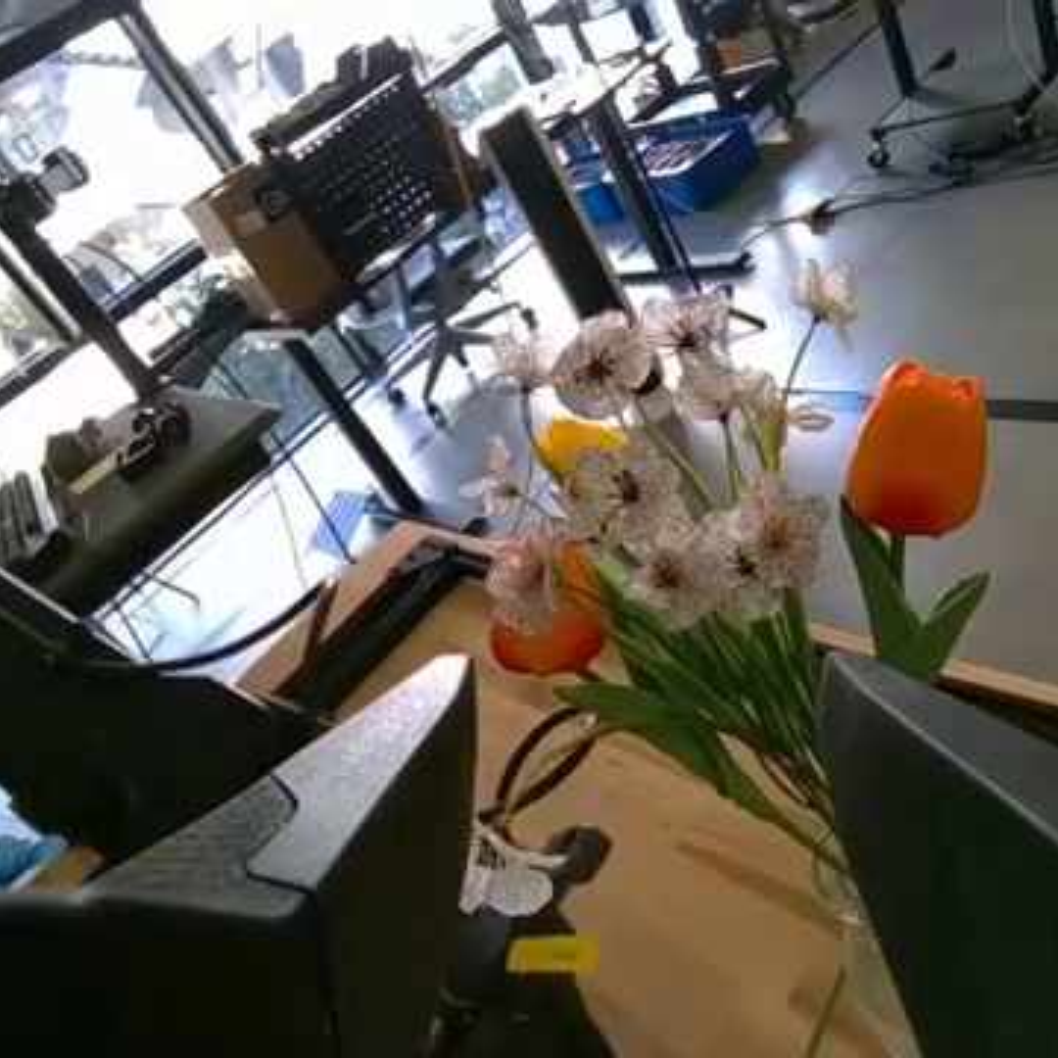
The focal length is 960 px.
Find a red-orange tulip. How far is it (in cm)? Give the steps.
Location: (921, 445)
Edges: (900, 534), (943, 378)
Apparent size = √((943 − 900)² + (534 − 378)²) = 162 px
Real size ≈ 4.0 cm
Depth = focal length × real size ÷ apparent size = 960 × 4.0 ÷ 162 = 23.7 cm
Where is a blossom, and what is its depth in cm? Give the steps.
Location: (606, 362)
Edges: (571, 406), (633, 328)
Apparent size = √((633 − 571)² + (406 − 328)²) = 100 px
Real size ≈ 3.1 cm
Depth = focal length × real size ÷ apparent size = 960 × 3.1 ÷ 100 = 29.8 cm
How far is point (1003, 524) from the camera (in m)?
1.821
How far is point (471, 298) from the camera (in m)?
3.607
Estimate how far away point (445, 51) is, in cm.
419.7
